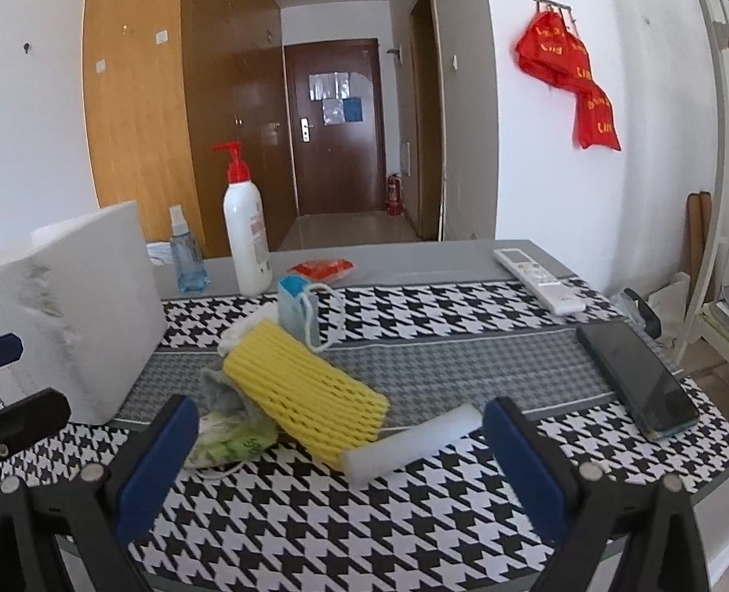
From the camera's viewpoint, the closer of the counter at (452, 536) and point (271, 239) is the counter at (452, 536).
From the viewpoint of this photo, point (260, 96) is 2274 millimeters away.
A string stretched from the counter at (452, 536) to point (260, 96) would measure 2838 millimeters.
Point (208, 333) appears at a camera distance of 358 millimeters.
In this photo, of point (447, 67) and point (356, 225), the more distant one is point (356, 225).
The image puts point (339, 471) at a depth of 203 millimeters.
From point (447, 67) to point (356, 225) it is 2007 millimeters.
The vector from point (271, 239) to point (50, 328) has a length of 2528 millimeters.
